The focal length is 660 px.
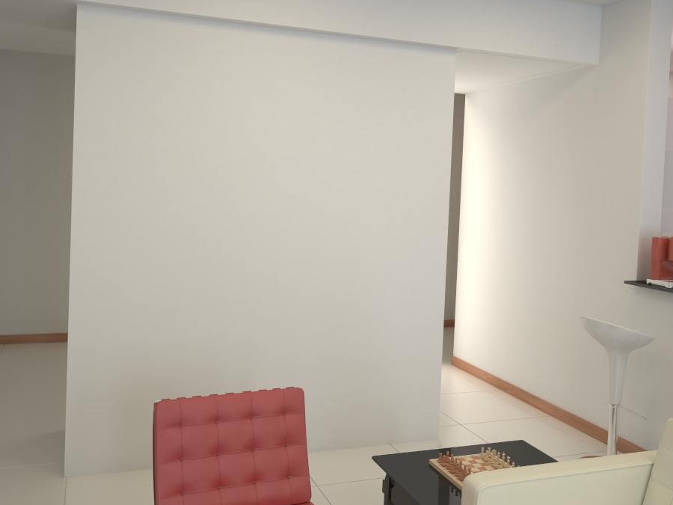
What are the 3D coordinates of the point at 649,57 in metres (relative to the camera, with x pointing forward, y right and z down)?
(4.47, 2.13, -1.32)

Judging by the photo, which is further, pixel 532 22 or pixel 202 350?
pixel 532 22

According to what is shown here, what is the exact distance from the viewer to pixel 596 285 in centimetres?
497

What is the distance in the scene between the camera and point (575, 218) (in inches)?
204

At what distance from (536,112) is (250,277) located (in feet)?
9.68

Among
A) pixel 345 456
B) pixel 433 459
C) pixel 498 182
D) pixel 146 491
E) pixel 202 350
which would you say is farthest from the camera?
pixel 498 182

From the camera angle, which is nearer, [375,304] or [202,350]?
[202,350]

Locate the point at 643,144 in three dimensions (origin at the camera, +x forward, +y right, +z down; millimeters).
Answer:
(4529, 2099, -743)

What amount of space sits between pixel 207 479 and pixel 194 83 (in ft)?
7.49

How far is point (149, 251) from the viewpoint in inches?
157

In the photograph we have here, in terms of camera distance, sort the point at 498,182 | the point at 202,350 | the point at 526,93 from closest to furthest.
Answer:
1. the point at 202,350
2. the point at 526,93
3. the point at 498,182

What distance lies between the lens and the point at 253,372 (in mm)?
4298

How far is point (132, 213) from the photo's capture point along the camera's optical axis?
393cm

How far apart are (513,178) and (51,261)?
479 cm

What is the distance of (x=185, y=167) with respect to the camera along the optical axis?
4.00 m

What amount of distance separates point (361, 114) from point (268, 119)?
0.64m

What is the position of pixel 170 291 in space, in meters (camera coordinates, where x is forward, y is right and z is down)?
(4.06, -1.01, 0.24)

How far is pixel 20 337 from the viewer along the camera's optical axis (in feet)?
22.8

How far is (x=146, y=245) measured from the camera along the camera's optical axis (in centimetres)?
398

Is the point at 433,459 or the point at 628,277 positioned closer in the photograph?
the point at 433,459

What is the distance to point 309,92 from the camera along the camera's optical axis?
423cm

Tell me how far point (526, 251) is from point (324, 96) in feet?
8.12

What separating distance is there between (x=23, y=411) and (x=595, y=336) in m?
4.10
